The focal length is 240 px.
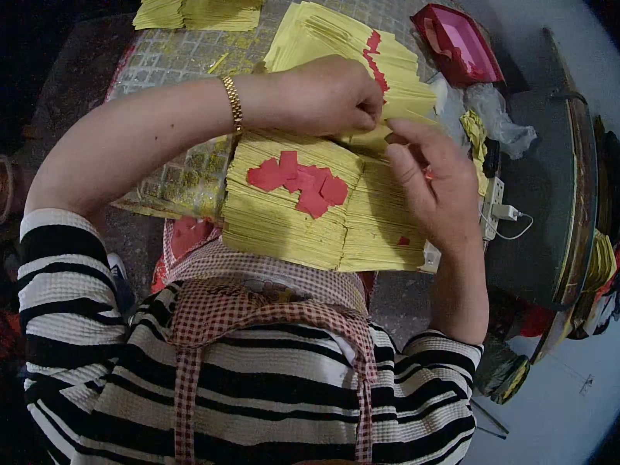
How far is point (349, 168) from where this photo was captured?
0.700ft

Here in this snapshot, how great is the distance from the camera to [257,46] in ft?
0.91

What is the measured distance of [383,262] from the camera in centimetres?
24.5

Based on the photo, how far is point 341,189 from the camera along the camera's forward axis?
213mm

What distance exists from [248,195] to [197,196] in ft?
0.47

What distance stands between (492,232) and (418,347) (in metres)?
0.36

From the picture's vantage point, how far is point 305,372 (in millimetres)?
149

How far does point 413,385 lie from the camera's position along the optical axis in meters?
0.20

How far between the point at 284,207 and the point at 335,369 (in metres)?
0.14

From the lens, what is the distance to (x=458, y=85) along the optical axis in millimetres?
378

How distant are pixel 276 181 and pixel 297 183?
0.02 meters

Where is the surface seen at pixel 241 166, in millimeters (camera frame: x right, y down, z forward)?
(-56, -54, 185)

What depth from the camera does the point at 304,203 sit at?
0.21m

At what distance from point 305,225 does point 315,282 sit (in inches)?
3.81

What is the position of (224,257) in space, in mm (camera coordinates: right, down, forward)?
(-106, 31, 283)

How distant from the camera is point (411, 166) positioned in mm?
171

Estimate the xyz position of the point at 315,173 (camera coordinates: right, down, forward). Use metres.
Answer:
(0.005, -0.051, 0.202)
